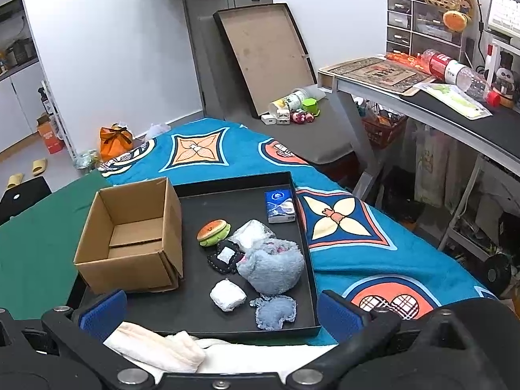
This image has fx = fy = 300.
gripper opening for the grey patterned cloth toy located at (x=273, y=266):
9.7cm
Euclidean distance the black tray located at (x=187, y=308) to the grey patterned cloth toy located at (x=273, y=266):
15.4cm
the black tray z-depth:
46.0cm
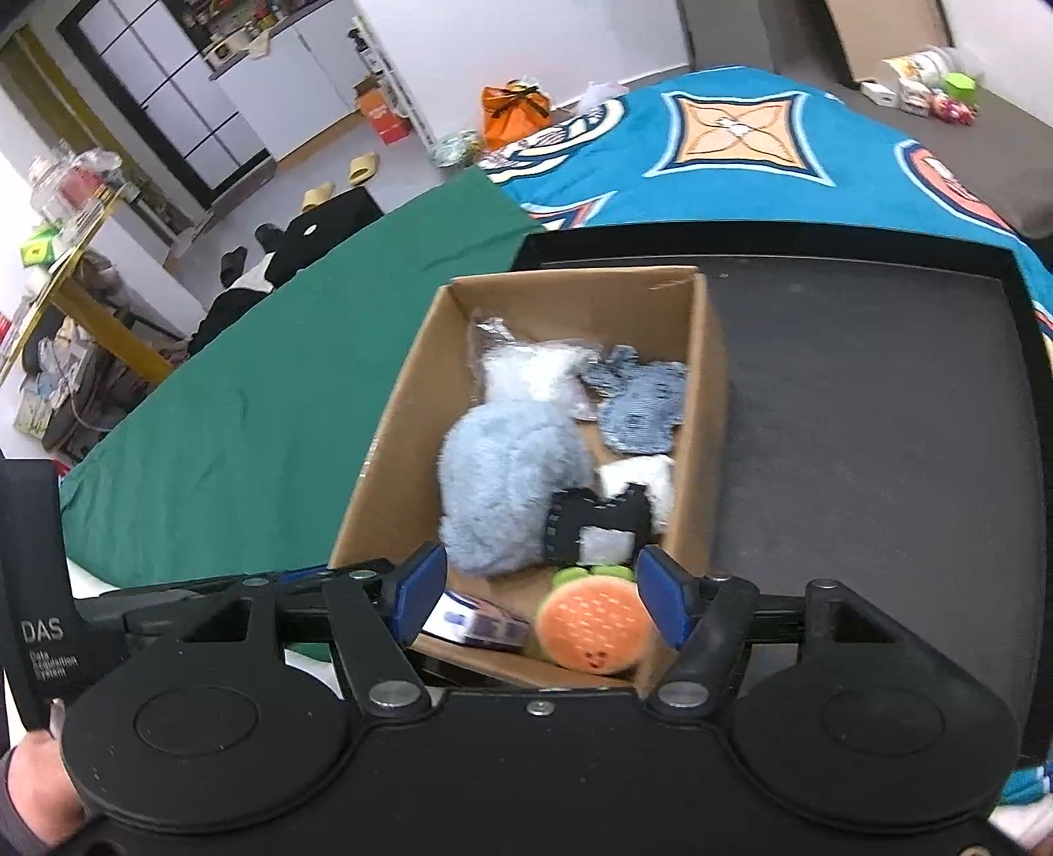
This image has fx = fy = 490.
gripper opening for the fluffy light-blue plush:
7.5cm
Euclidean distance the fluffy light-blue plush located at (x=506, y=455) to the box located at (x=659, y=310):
11.5cm
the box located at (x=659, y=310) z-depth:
25.6cm
